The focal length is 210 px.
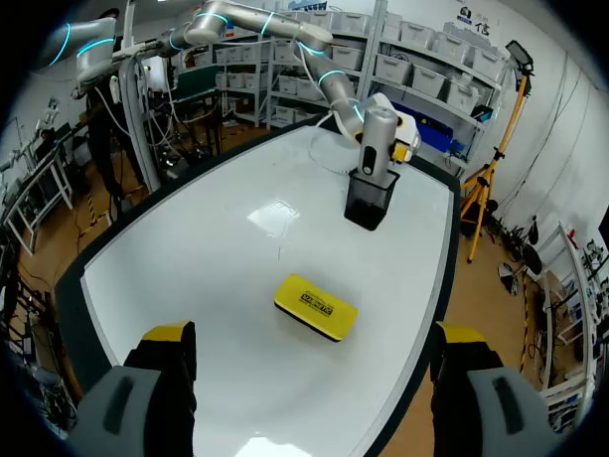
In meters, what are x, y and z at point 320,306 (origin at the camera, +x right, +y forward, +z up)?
(0.020, 0.260, -0.102)

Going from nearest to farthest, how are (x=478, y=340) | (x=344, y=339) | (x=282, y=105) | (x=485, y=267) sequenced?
(x=478, y=340) → (x=344, y=339) → (x=485, y=267) → (x=282, y=105)

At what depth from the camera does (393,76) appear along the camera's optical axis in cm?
132.7

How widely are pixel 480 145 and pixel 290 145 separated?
1.706 metres

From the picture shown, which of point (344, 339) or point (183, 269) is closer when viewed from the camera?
point (344, 339)

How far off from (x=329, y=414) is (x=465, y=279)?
1.608 metres

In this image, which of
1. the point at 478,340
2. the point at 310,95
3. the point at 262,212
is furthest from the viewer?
the point at 310,95

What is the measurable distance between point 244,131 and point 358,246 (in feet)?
8.676

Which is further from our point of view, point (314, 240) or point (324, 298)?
point (314, 240)

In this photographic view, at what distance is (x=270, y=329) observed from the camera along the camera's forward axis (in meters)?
0.256

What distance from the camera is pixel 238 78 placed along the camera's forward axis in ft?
7.330

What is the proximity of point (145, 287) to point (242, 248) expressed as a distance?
0.191 m

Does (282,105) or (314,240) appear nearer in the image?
(314,240)

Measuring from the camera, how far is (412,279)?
0.326m

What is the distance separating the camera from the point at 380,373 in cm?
21.9

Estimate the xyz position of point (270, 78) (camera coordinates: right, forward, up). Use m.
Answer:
(-0.428, 2.050, 1.817)

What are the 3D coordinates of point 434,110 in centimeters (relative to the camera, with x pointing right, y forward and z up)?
(136.8, 165.8, 127.9)

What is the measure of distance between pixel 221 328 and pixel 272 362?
3.31 inches

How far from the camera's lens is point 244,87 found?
2299mm

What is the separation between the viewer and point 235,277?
0.305 m

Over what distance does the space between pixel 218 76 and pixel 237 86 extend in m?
0.462

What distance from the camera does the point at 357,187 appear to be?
0.355 metres

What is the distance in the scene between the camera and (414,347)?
0.797ft
